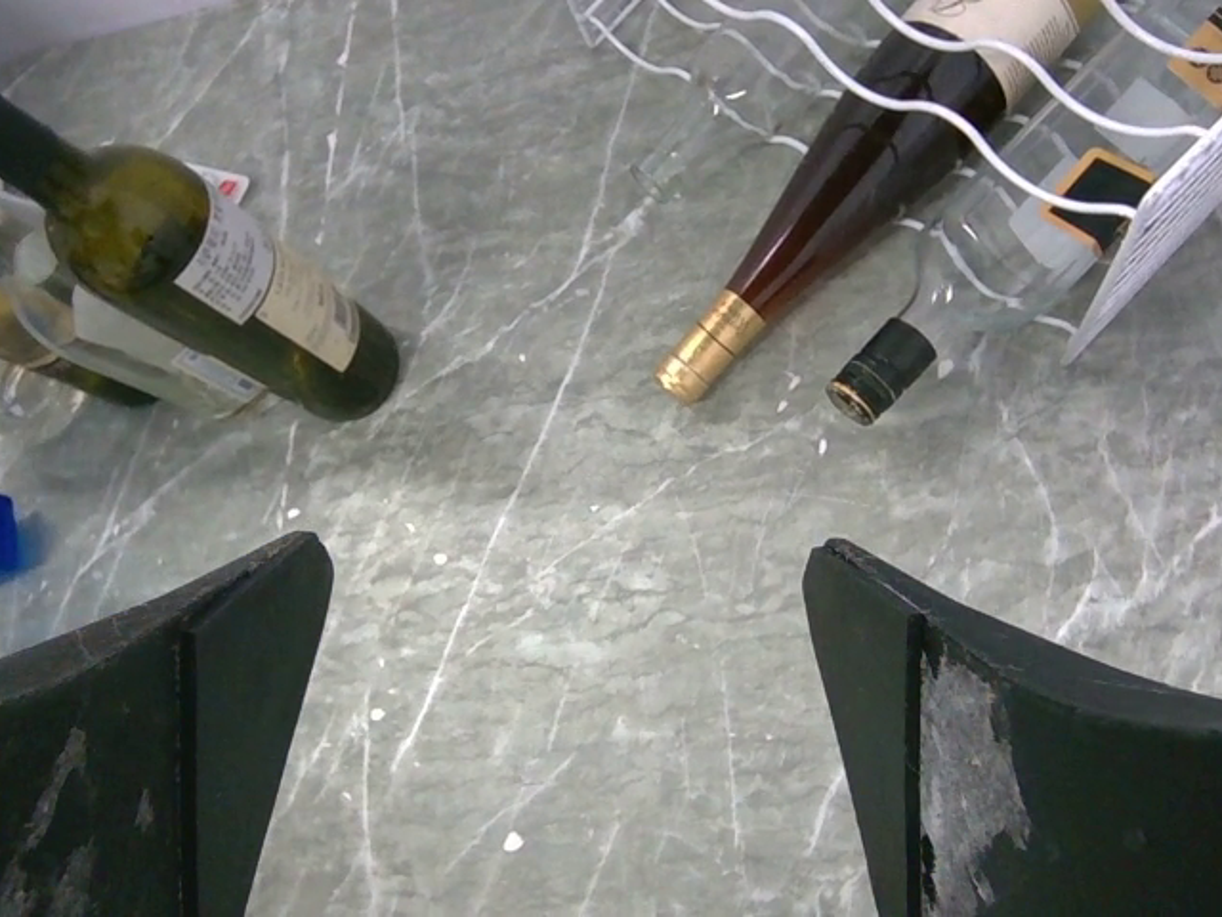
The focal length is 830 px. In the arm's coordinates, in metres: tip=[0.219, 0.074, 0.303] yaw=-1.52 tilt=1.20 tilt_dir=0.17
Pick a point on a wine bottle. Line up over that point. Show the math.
Wine bottle: at (862, 172)
Spot straight below the gripper: (755, 667)
Error right in the picture ~ 0.073 m
Error up in the picture ~ 0.241 m
Picture right, in the arm's axes = (cos(yaw), sin(yaw)) = (cos(-1.52), sin(-1.52)) = (0.051, -0.999)
Picture up, in the arm's axes = (-sin(yaw), cos(yaw)) = (0.999, 0.051)
Move = error right * picture right + error up * picture up = 0.073 * (0.051, -0.999) + 0.241 * (0.999, 0.051) = (0.244, -0.061) m
Target = tip + move = (0.219, 0.074) + (0.244, -0.061) = (0.463, 0.013) m
Distance to move = sqrt(0.244**2 + (-0.061)**2) = 0.252 m
Lined up already (within 0.02 m)? 0.252 >= 0.02, so no
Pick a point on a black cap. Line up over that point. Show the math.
Black cap: at (884, 371)
Spot straight below the gripper: (755, 667)
Error right in the picture ~ 0.073 m
Error up in the picture ~ 0.128 m
Picture right, in the arm's axes = (cos(yaw), sin(yaw)) = (cos(-1.52), sin(-1.52)) = (0.051, -0.999)
Picture up, in the arm's axes = (-sin(yaw), cos(yaw)) = (0.999, 0.051)
Move = error right * picture right + error up * picture up = 0.073 * (0.051, -0.999) + 0.128 * (0.999, 0.051) = (0.132, -0.066) m
Target = tip + move = (0.219, 0.074) + (0.132, -0.066) = (0.351, 0.008) m
Distance to move = sqrt(0.132**2 + (-0.066)**2) = 0.148 m
Lined up already (within 0.02 m)? 0.148 >= 0.02, so no
